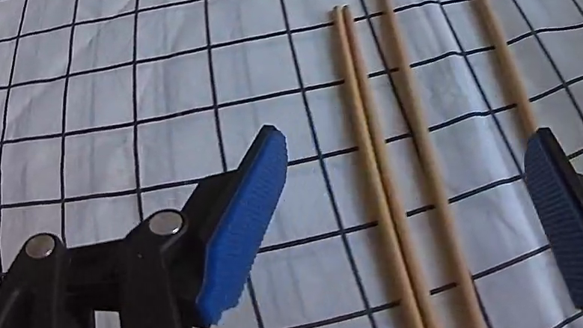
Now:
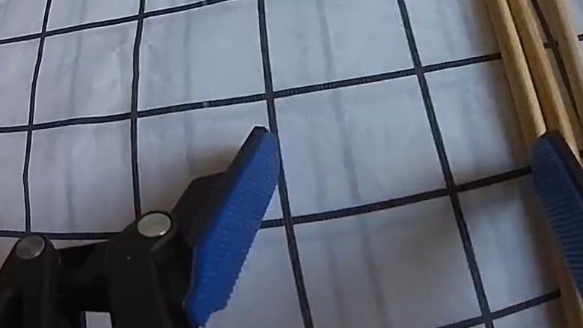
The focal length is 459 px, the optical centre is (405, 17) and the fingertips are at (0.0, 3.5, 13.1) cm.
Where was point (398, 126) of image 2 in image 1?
[307, 193]
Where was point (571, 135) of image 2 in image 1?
[420, 196]
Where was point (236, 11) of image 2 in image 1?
[200, 120]
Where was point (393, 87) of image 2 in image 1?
[304, 168]
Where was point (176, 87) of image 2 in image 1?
[165, 172]
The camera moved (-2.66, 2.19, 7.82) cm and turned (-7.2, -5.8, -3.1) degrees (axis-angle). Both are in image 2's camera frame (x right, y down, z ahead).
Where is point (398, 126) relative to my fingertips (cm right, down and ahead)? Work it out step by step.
Same point in image 1: (307, 193)
Lens distortion: too large to triangulate
Depth ≈ 13.2 cm
Right of the camera = (x - centre x) * depth / focal length = (398 - 405) * 13.2 / 459 = -0.2 cm
Down from the camera = (y - centre y) * depth / focal length = (126 - 17) * 13.2 / 459 = 3.1 cm
From the fingertips = (right, down, depth) - fingertips = (-0.2, 3.1, 13.2) - (0.0, 3.5, 13.1) = (-0.2, -0.4, 0.1) cm
Between the fingers? yes
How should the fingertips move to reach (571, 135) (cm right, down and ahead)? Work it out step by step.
Same point in image 1: (420, 196)
Lens distortion: too large to triangulate
Depth ≈ 13.0 cm
Right of the camera ≈ 5.0 cm
Down from the camera ≈ 3.6 cm
From the fingertips = (right, down, depth) - fingertips = (5.0, 3.6, 13.0) - (0.0, 3.5, 13.1) = (5.0, 0.1, -0.1) cm
Between the fingers? no
